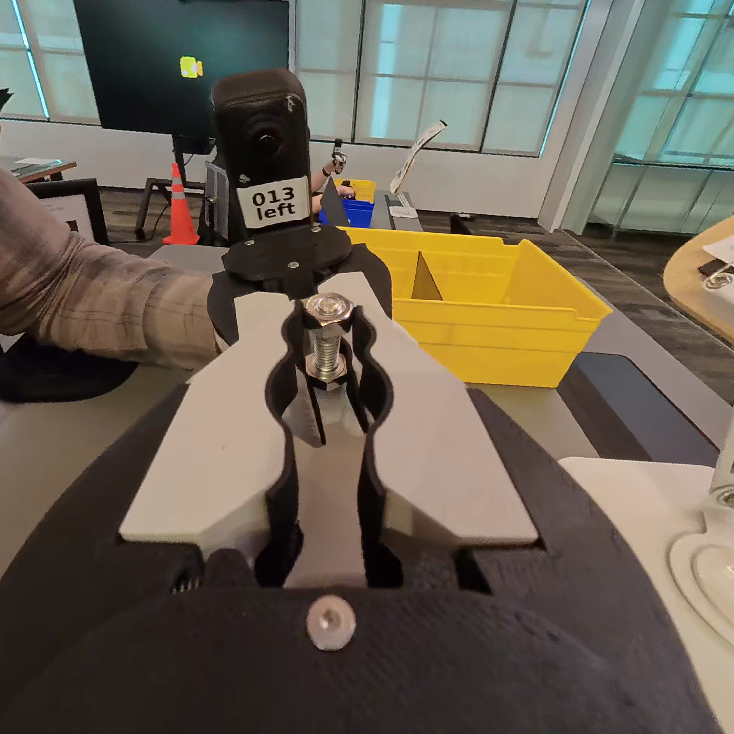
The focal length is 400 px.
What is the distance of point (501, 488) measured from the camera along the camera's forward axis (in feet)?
0.25

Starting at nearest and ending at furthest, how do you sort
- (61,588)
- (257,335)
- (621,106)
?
(61,588)
(257,335)
(621,106)

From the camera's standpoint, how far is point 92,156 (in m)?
4.35

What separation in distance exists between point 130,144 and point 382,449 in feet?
18.66

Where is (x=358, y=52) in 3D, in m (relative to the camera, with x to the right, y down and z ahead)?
(-0.112, -3.432, 4.216)

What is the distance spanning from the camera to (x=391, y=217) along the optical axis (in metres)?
2.40

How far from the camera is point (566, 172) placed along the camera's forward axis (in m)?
4.77

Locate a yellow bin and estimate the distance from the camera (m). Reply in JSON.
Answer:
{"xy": [523, 324], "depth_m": 0.398}

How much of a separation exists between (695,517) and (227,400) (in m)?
0.39

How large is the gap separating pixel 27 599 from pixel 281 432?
4.5 centimetres

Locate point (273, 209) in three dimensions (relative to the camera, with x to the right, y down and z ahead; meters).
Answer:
(-0.056, -0.092, 0.226)

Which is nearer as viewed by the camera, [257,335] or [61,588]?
[61,588]

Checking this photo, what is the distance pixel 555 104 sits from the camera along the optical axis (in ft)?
15.08

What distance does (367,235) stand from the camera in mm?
539

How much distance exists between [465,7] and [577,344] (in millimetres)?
5246

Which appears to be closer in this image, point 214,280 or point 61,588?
point 61,588

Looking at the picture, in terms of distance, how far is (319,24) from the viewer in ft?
13.24

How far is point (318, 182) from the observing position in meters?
2.30
